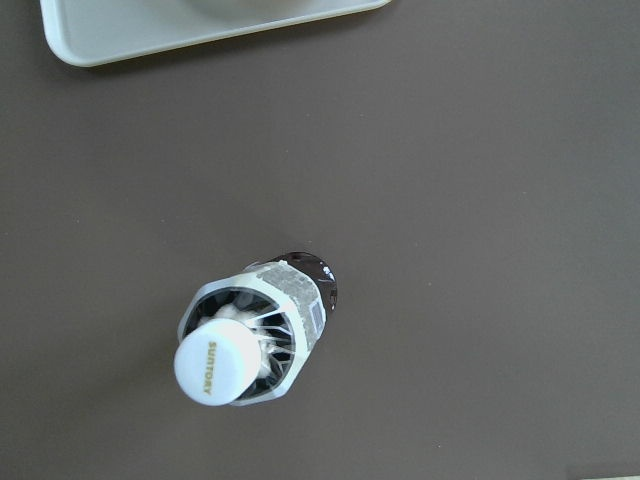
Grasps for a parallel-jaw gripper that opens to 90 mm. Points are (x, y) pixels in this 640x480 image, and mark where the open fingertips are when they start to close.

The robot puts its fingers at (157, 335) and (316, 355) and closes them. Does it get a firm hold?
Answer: Yes

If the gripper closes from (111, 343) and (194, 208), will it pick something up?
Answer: No

